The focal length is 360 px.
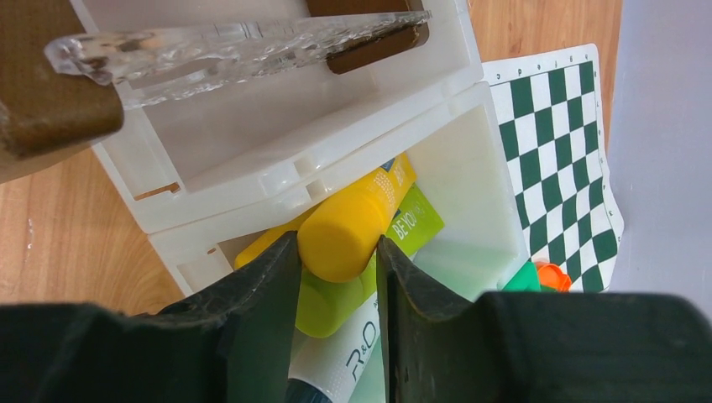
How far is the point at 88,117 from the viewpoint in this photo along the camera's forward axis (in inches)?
2.44

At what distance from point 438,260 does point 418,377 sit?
0.199m

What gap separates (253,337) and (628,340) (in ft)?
0.218

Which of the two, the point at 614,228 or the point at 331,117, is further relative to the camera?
the point at 614,228

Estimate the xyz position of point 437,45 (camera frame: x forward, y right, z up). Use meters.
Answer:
(0.188, 0.045, 0.080)

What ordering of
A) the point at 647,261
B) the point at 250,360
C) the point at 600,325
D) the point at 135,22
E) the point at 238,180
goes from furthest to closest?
1. the point at 647,261
2. the point at 135,22
3. the point at 238,180
4. the point at 250,360
5. the point at 600,325

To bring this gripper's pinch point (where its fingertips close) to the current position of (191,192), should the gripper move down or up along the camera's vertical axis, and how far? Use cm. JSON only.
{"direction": "up", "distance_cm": 2.1}

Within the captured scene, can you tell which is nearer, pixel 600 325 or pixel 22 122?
pixel 600 325

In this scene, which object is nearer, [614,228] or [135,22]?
[135,22]

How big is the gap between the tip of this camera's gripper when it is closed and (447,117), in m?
0.086

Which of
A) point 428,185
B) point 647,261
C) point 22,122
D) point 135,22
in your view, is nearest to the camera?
point 22,122

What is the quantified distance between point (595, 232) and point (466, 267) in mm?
345

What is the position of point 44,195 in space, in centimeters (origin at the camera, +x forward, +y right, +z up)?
(15.3, -13.2, 0.2)

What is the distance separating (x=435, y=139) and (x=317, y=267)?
0.412ft

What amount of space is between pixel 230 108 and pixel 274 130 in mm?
27

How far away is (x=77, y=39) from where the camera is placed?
5.8 centimetres

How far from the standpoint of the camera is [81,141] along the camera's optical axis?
0.210 feet

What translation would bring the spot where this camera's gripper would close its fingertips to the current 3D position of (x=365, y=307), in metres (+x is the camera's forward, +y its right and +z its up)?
(0.039, 0.013, -0.039)

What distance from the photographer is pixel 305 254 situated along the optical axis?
13.5 cm

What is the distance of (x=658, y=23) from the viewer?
0.472 meters

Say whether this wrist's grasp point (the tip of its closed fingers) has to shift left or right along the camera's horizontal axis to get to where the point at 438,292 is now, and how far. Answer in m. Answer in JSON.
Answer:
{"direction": "right", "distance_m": 0.026}

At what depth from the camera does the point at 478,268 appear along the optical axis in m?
0.231

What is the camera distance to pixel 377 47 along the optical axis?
0.192 m

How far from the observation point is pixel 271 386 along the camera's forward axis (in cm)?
9.5

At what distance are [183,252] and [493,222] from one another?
176 millimetres

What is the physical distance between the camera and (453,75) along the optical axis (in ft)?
0.603

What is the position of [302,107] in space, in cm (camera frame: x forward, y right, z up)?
(21.6, -3.0, 5.5)
